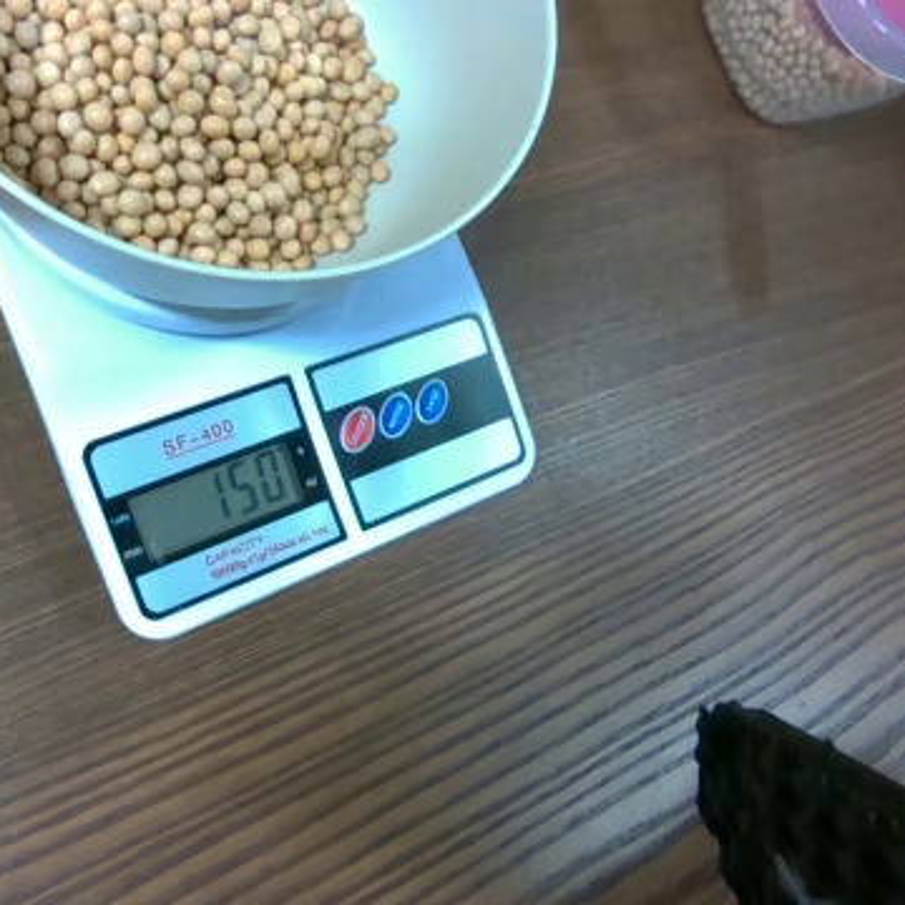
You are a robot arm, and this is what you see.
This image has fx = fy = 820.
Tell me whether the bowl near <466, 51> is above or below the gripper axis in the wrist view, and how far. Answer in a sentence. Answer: In the tool frame, the up-or-down offset from the tool line to the bowl near <466, 51> is 2.9 inches up.
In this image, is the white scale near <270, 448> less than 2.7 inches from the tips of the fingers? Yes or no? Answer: No
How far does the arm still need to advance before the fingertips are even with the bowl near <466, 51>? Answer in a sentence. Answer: Along the gripper's pointing direction, the bowl near <466, 51> lies ahead of the fingertips by 7.7 inches.
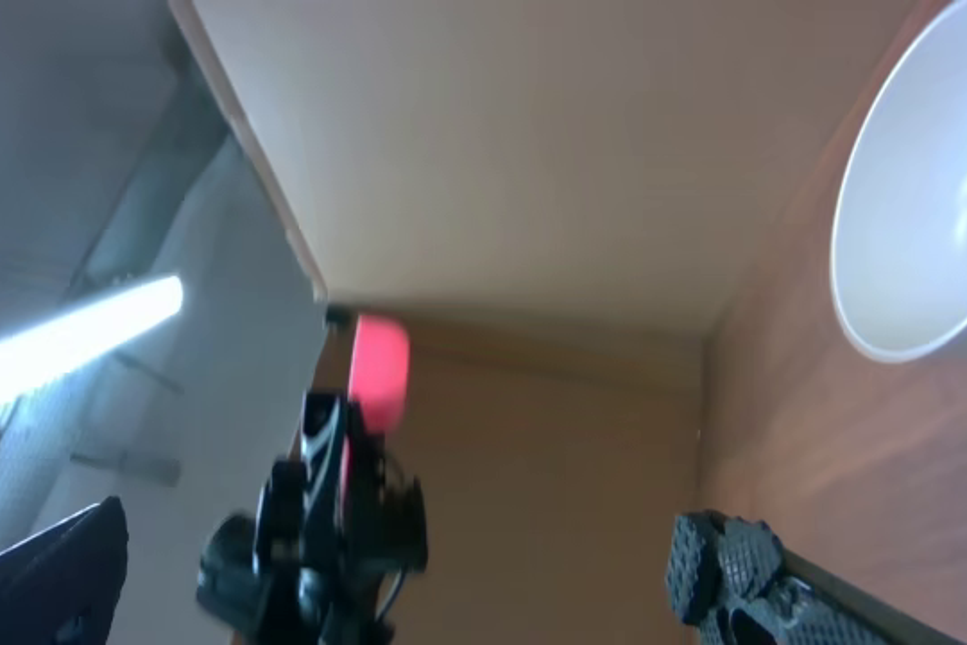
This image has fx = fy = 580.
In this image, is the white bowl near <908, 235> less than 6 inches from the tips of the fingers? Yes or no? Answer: No
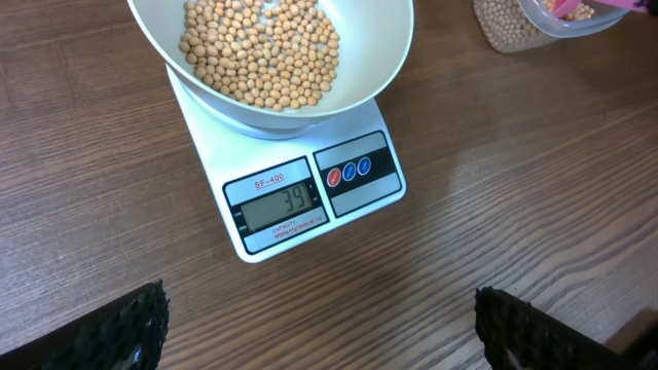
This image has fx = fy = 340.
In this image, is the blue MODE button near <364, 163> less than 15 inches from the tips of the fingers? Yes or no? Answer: Yes
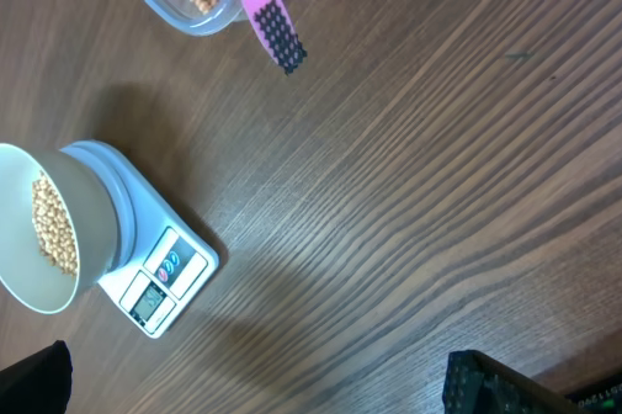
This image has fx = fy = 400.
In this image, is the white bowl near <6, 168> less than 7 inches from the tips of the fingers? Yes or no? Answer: No
